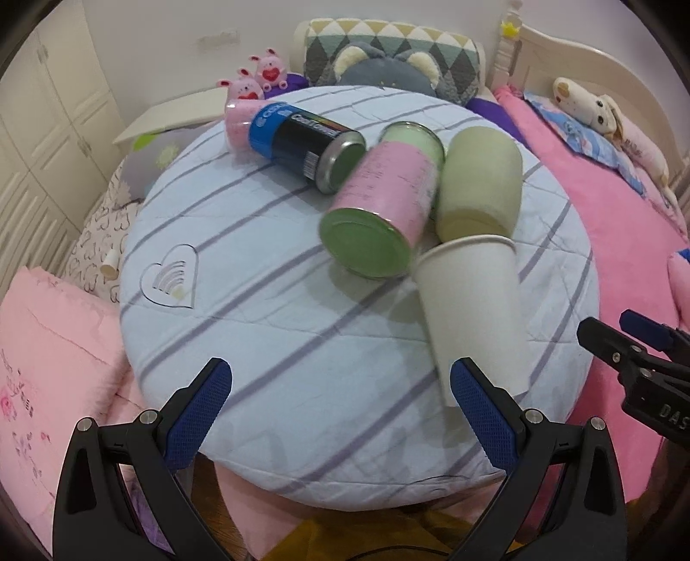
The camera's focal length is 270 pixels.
The camera is separated from the pink can @ column 384, row 207 by 0.146 metres.
The camera is separated from the spot at pixel column 459, row 384 by 0.098 metres.
The camera is separated from the pale green roll @ column 479, row 181 by 0.161 metres.
The camera is separated from the spot at pixel column 302, row 466 by 0.134 metres.
